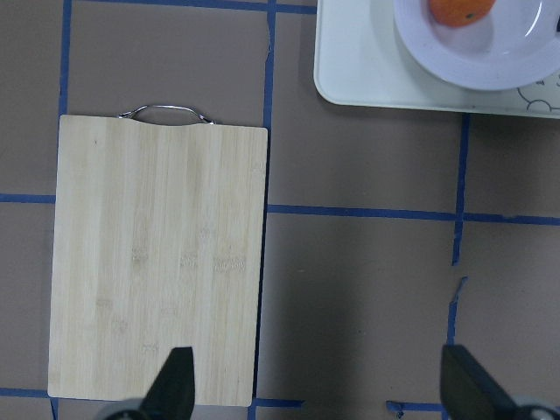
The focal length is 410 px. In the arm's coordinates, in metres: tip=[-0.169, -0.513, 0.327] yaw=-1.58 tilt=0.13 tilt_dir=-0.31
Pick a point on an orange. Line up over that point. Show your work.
Orange: pixel (453, 13)
Where the gripper would land: (284, 262)
Gap right in the picture ≈ 0.189 m
Gap up in the picture ≈ 0.277 m
Picture right, in the arm's axes = (cos(yaw), sin(yaw)) = (cos(-1.58), sin(-1.58)) = (-0.009, -1.000)
Picture up, in the arm's axes = (-sin(yaw), cos(yaw)) = (1.000, -0.009)
Move = gap right × picture right + gap up × picture up = 0.189 × (-0.009, -1.000) + 0.277 × (1.000, -0.009) = (0.275, -0.191) m
New position = tip + move = (-0.169, -0.513) + (0.275, -0.191) = (0.106, -0.704) m
Length of the move = √(0.275² + (-0.191)²) = 0.335 m
Lined up before moving (within 0.02 m)? 0.335 ≥ 0.02, so no
